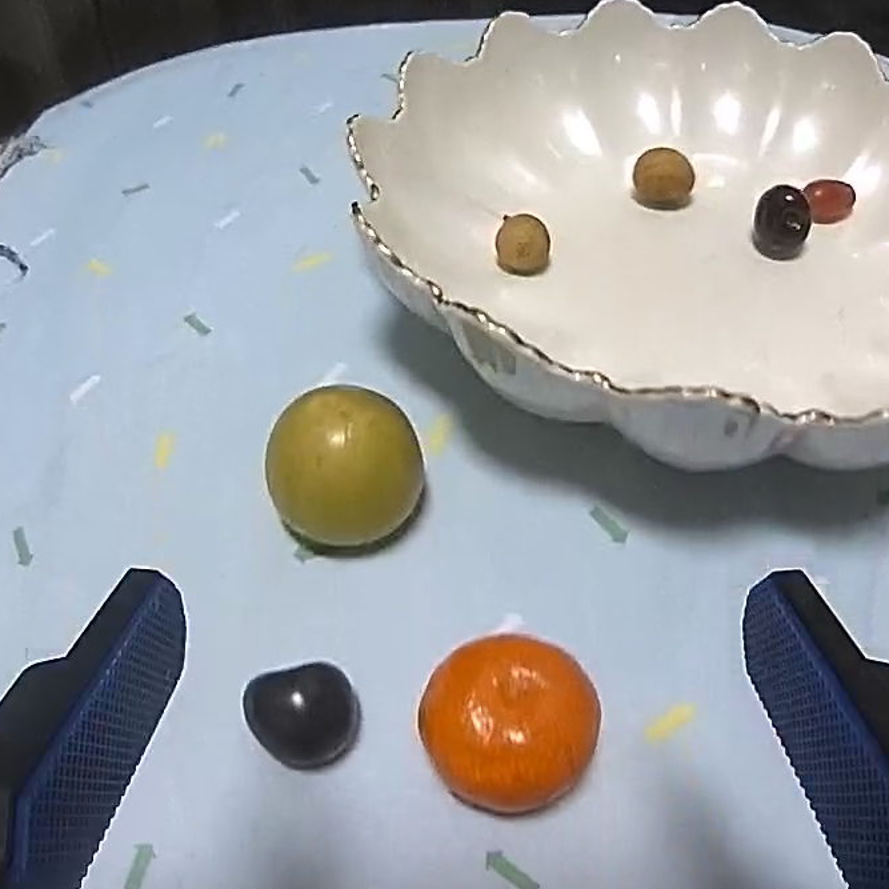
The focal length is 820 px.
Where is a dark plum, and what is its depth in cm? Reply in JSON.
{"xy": [300, 713], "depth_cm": 18.9}
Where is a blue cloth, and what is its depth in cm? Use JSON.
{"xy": [153, 280], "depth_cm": 34.2}
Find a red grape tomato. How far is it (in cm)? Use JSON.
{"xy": [829, 200], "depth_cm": 34.6}
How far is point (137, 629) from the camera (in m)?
0.094
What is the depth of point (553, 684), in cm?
18.2
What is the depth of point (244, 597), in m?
0.236
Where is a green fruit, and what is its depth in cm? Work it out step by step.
Location: (345, 467)
Edge pixels: (344, 385), (344, 555)
Apparent size = 555 - 385 = 170 px
Actual size ≈ 5.1 cm
Distance from the camera = focal length · actual size / apparent size = 820 · 5.1 / 170 = 24.6 cm
